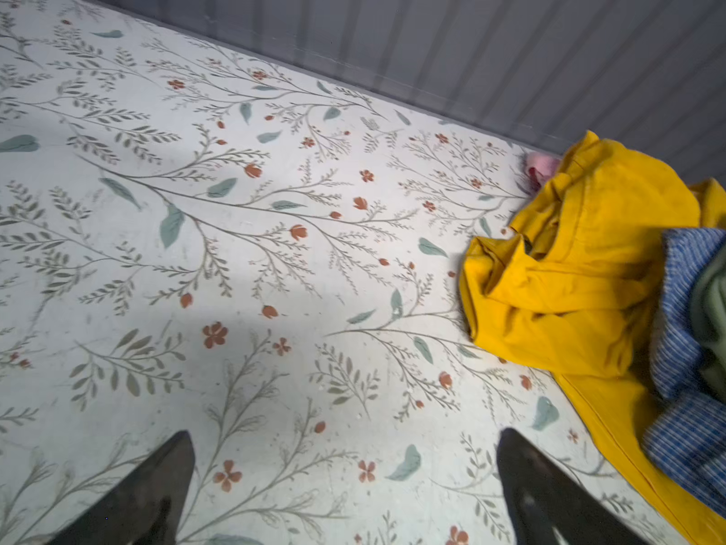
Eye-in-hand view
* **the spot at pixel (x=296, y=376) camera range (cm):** 20.6
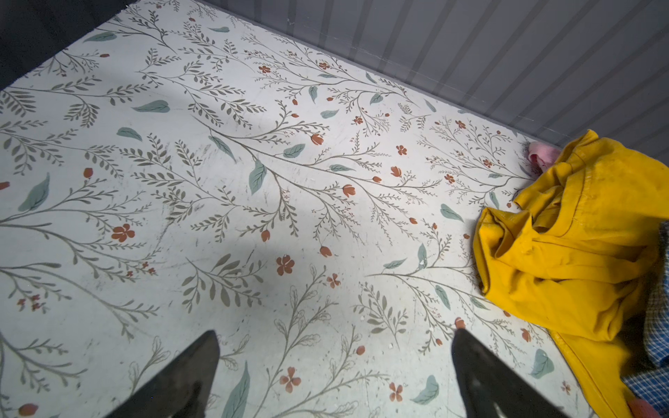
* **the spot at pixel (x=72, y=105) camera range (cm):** 22.2
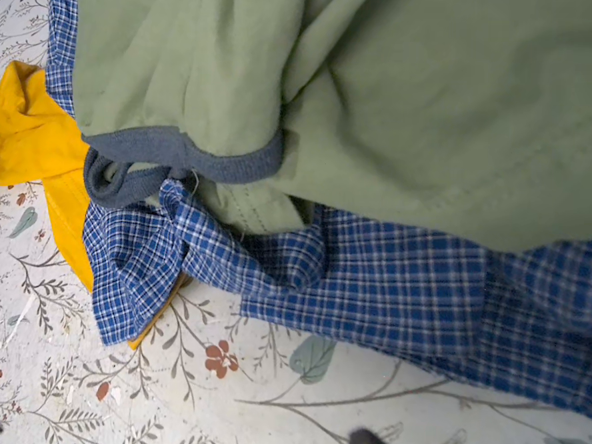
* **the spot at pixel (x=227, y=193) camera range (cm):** 19.1
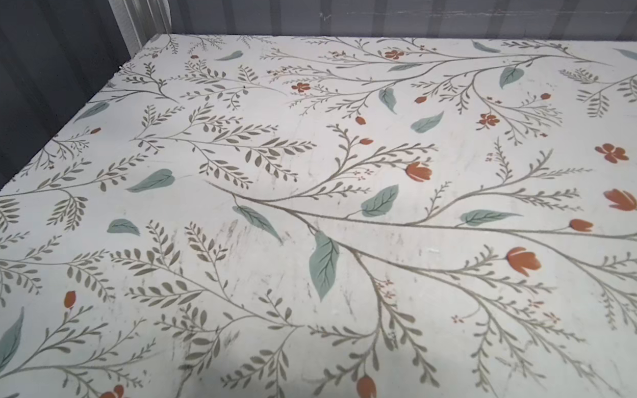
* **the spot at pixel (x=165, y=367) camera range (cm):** 14.2
